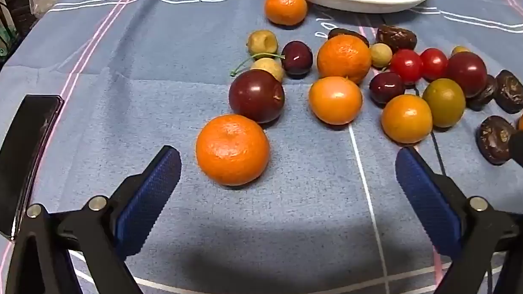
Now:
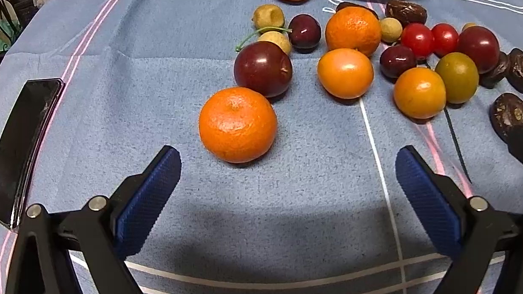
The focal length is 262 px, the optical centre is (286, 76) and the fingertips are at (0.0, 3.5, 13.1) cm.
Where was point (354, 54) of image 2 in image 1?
[344, 82]
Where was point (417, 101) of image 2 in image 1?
[403, 128]
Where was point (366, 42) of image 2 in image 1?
[356, 69]
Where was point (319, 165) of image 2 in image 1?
[309, 187]
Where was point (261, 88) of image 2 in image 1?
[254, 114]
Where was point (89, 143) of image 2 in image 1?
[90, 162]
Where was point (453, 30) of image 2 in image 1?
[442, 55]
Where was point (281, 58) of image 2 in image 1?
[274, 86]
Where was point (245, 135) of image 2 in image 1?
[239, 161]
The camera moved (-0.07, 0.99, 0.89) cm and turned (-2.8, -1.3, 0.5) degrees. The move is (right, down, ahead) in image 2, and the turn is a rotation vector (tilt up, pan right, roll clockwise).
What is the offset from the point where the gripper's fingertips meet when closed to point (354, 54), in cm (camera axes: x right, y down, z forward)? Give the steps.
In image 1: (344, 82)
Lens distortion: small
With the camera's turn undone = (344, 82) rotated by (2.8, 1.3, -0.5) degrees = (350, 69)
Parallax in y = 69 − 54 = 15 px
Pixels from centre = 69 − 76 = -7 px
Depth = (focal length × move down − pixels from centre × move ahead) ÷ parallax = (262 × 0.99 − (-7) × 0.89) ÷ 15 = (259.38 − (-6.23)) ÷ 15 = 265.61 ÷ 15 = 17.7 cm
Right of the camera = (x − centre x) × depth ÷ focal length = (354 − 286) × 17.7 ÷ 262 = 4.6 cm
Down from the camera = (y − centre y) × depth ÷ focal length = (54 − 76) × 17.7 ÷ 262 = -1.5 cm
Offset = (right, down, depth) − fingertips = (4.6, -1.5, 17.7) − (0.0, 3.5, 13.1) = (4.6, -5.0, 4.6) cm
Between the fingers? no
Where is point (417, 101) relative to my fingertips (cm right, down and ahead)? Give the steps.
In image 1: (403, 128)
Lens distortion: too large to triangulate
Estimated depth ≈ 15.2 cm
Right of the camera ≈ 8.3 cm
Down from the camera ≈ 1.6 cm
Offset = (right, down, depth) − fingertips = (8.3, 1.6, 15.2) − (0.0, 3.5, 13.1) = (8.3, -1.9, 2.1) cm
Between the fingers? no
